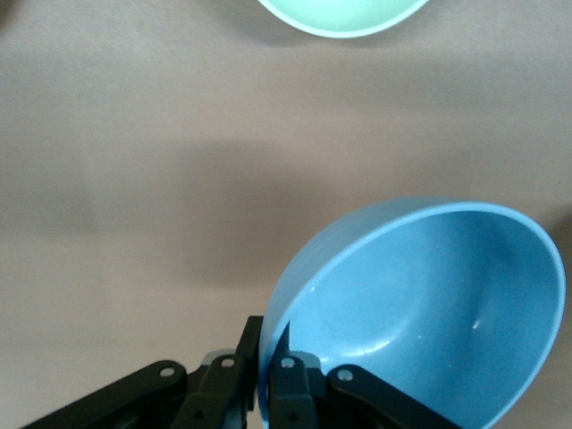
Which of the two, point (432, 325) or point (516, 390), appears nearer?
point (516, 390)

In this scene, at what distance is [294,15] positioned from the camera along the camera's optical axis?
19.8 centimetres

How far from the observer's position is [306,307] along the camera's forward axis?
0.604 feet

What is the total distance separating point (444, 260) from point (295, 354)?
0.314 feet

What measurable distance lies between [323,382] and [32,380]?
1.380 ft

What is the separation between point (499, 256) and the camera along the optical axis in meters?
0.161

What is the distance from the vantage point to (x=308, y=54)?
0.248m

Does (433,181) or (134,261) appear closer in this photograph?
(433,181)

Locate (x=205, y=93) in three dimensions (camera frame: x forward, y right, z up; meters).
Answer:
(0.258, -0.063, 0.093)

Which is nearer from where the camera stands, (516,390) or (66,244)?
(516,390)

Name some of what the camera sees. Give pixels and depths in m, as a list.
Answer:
- blue bowl [429, 313]: 0.191 m

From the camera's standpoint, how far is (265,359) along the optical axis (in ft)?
0.408

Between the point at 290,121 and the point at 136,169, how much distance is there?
0.429 feet

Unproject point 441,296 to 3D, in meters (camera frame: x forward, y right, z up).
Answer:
(0.186, 0.082, -0.042)

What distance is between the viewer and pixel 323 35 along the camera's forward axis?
0.196 meters

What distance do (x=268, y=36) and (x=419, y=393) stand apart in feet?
0.806

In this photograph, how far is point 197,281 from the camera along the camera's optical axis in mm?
330

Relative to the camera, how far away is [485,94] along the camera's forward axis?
0.264 meters
